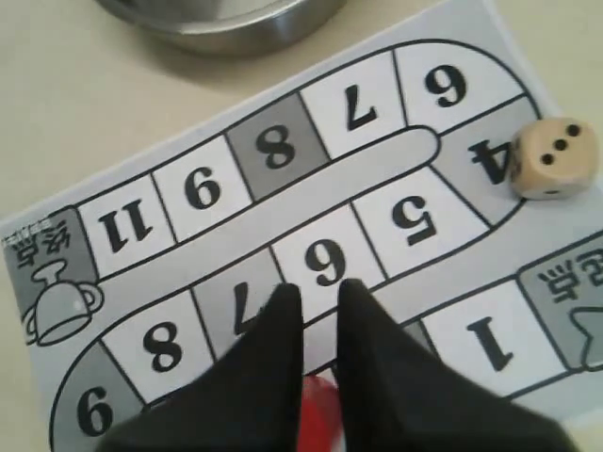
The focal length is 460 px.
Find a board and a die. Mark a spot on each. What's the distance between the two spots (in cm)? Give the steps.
Board: at (361, 169), depth ≈ 24.5 cm
Die: at (553, 162), depth ≈ 19.9 cm
Difference across the image ≈ 7.5 cm
Depth difference = 24.5 - 19.9 = 4.6 cm
Total distance = √(difference across the image² + depth difference²) = √(7.5² + 4.6²) = 8.8 cm
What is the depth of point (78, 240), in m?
0.266
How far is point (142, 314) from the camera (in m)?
0.249
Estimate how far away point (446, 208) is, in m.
0.232
